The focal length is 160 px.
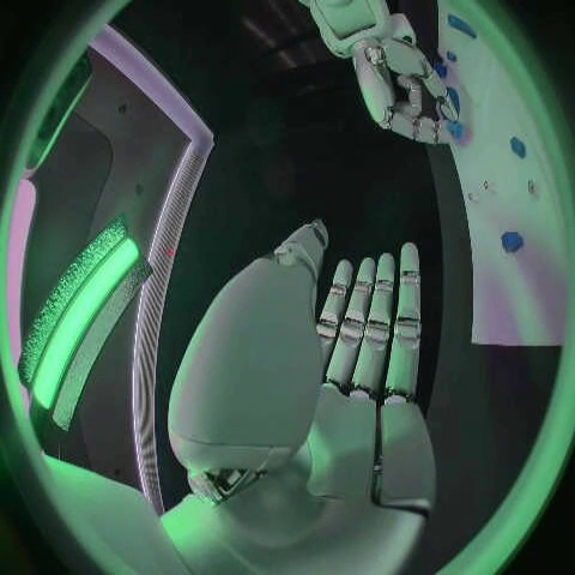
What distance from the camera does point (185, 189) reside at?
126.0 cm

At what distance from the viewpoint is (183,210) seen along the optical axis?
124.4cm

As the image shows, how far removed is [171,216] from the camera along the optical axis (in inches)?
46.60
